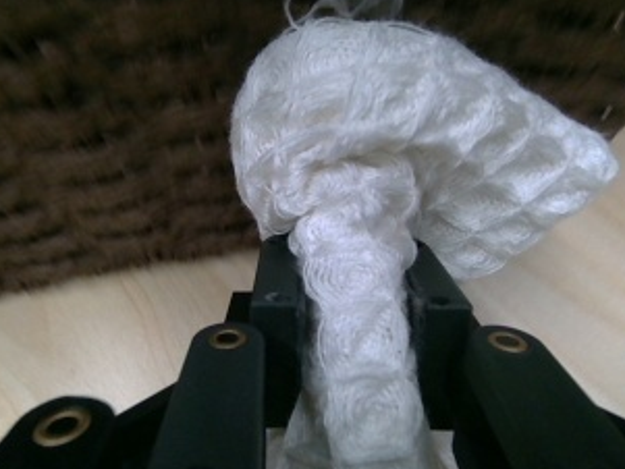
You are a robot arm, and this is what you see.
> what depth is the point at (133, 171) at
approximately 3.8 in
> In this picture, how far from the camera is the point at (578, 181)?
approximately 3.1 in
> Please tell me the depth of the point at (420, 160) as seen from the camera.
approximately 3.0 in
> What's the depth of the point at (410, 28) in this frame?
approximately 2.5 in
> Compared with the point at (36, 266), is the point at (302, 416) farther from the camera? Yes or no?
no
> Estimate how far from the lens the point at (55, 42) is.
approximately 2.6 in
